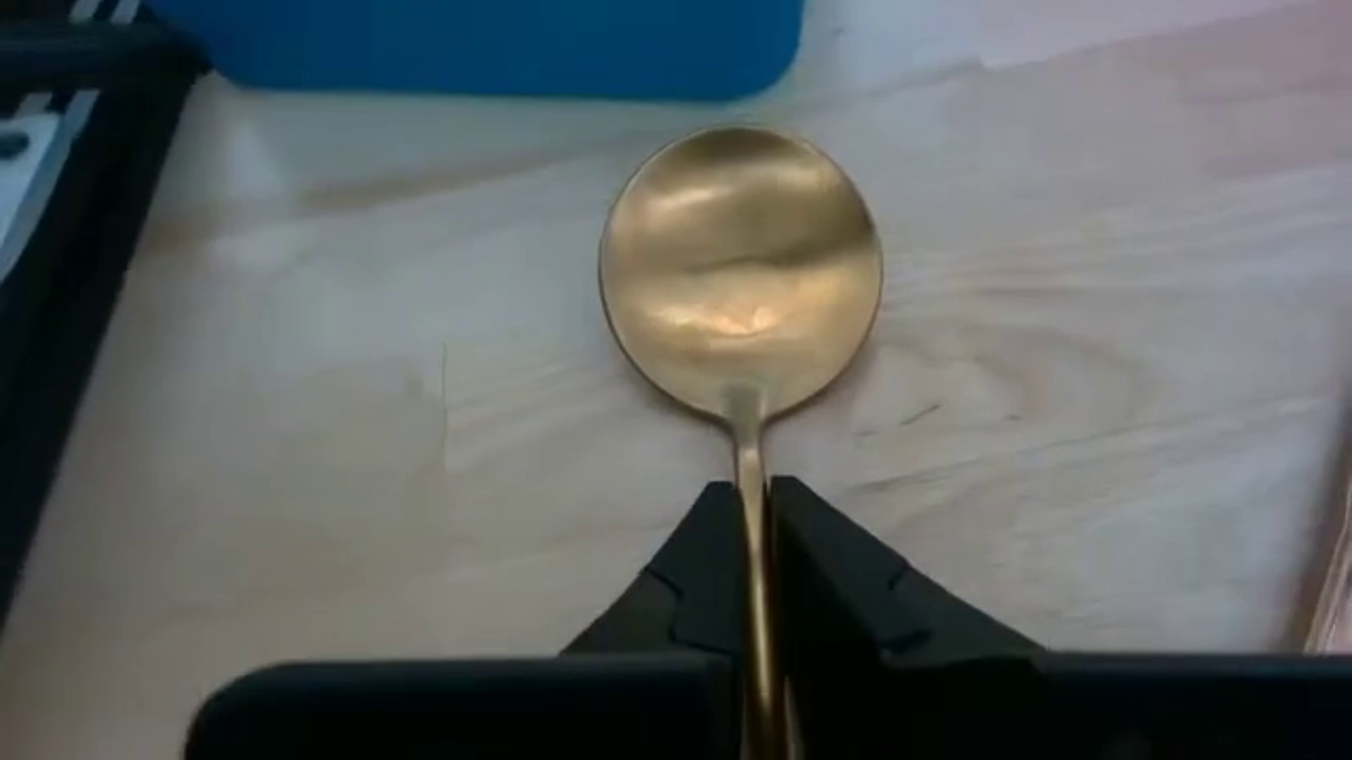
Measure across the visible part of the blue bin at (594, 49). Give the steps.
True size ≈ 13.3 cm
Edge pixels: (205, 49), (795, 49)
Apparent size = 795 - 205 = 590 px
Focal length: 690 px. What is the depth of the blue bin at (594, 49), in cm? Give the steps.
Distance from the camera = focal length * true size / apparent size = 690 * 13.3 / 590 = 15.6 cm
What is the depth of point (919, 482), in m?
0.104
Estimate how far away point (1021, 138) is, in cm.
13.4
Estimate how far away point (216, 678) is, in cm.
10.3
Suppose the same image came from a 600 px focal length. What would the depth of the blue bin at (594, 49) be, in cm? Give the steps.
Distance from the camera = focal length * true size / apparent size = 600 * 13.3 / 590 = 13.5 cm
